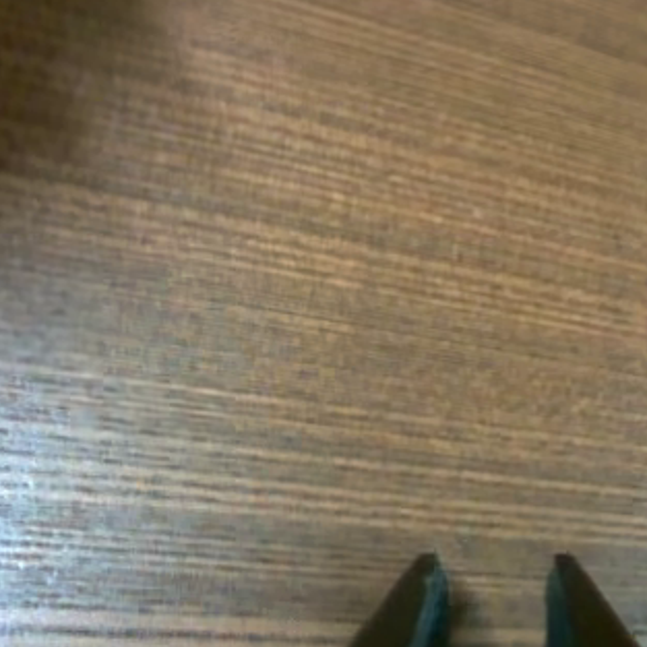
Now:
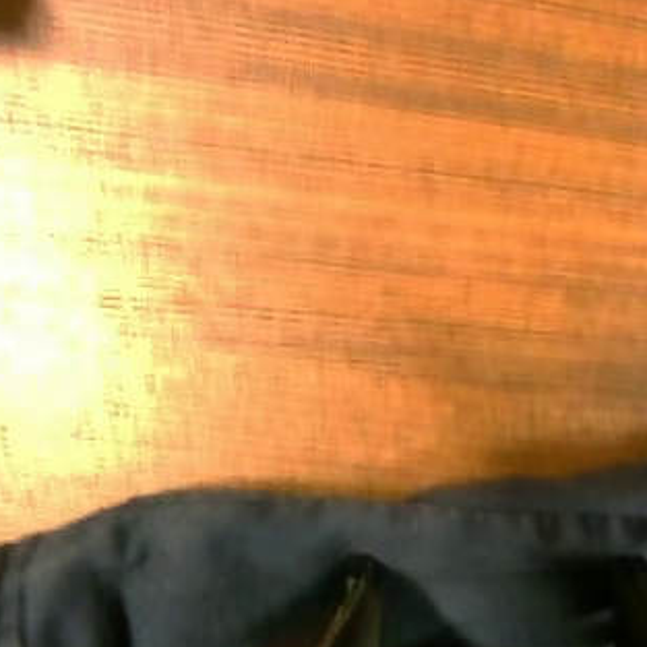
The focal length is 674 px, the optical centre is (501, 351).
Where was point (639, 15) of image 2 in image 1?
[560, 490]
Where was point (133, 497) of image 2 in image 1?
out of view
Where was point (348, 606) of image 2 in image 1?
on the gripper
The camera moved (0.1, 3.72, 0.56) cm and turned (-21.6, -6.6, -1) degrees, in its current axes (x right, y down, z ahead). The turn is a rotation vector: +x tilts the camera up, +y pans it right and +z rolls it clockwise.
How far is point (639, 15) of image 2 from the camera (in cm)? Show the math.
Same point in image 1: (560, 490)
Lens distortion: small
Corrected for the turn = (560, 490) rotated by (21.6, 6.6, 1) degrees = (639, 234)
Disparity in y = 234 - 15 = 219 px
Pixels from centre = 234 - 351 = -117 px
Depth = (focal length * move down - pixels from centre * move ahead) / disparity = (674 * 3.72 - (-117) * 0.56) / 219 = (2507.28 - (-65.52)) / 219 = 2572.8 / 219 = 11.7 cm
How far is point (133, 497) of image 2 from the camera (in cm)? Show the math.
Same point in image 1: out of view, so can't triangulate
Estimated depth ~ 9.6 cm
